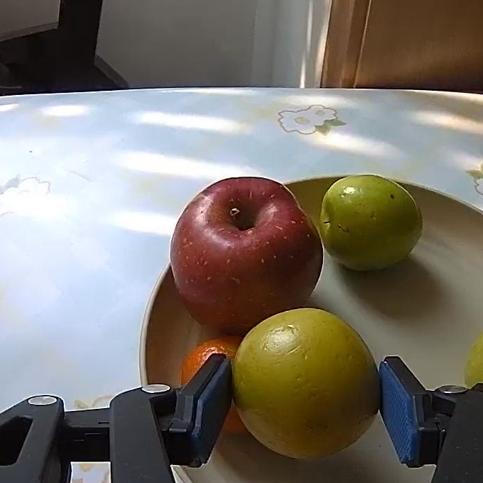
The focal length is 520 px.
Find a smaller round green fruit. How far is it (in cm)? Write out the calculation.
Location: (371, 222)
Edge pixels: (370, 174), (370, 270)
Apparent size = 270 - 174 = 96 px
True size ≈ 4.5 cm
Distance = focal length * true size / apparent size = 520 * 4.5 / 96 = 24.4 cm
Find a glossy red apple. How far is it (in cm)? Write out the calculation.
Location: (247, 253)
Edge pixels: (176, 288), (307, 218)
Apparent size = sqrt((307 - 176)^2 + (288 - 218)^2) = 149 px
True size ≈ 5.7 cm
Distance = focal length * true size / apparent size = 520 * 5.7 / 149 = 19.9 cm
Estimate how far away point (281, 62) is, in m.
0.756
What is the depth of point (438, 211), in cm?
26.9
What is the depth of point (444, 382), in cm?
21.9
